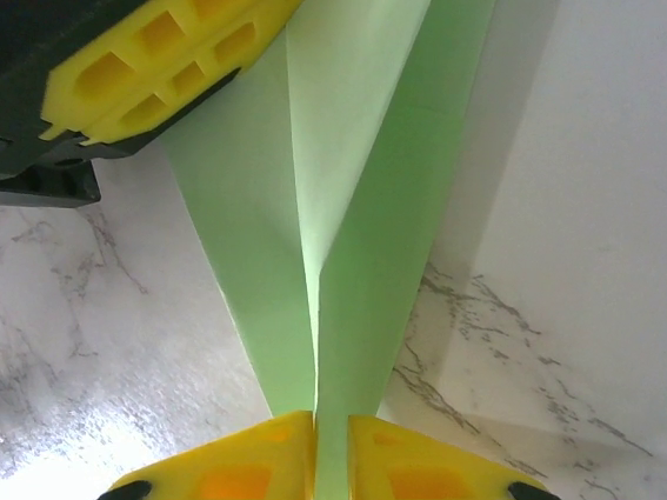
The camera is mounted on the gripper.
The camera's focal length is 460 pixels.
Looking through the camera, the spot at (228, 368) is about 0.124 m away.
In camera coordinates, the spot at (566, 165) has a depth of 0.078 m.
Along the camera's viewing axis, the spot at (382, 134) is 0.090 m out.
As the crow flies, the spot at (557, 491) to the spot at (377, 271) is 0.053 m.
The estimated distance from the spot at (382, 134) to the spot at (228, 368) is 0.075 m.
